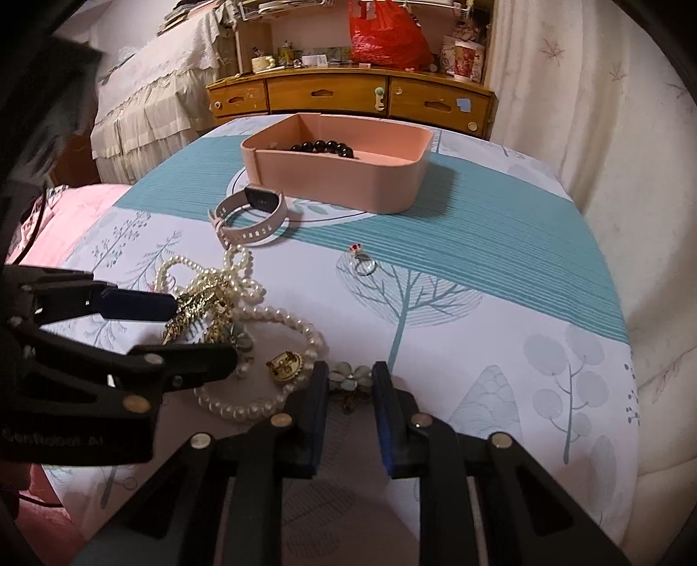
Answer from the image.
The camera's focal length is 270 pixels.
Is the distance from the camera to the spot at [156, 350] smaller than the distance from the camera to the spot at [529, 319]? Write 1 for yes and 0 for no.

1

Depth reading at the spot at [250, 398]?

12.4 centimetres

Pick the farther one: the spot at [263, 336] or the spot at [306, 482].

The spot at [263, 336]

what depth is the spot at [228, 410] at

11.9 centimetres

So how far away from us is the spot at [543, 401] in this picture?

11.6 centimetres

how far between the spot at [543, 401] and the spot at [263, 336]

16.8 centimetres

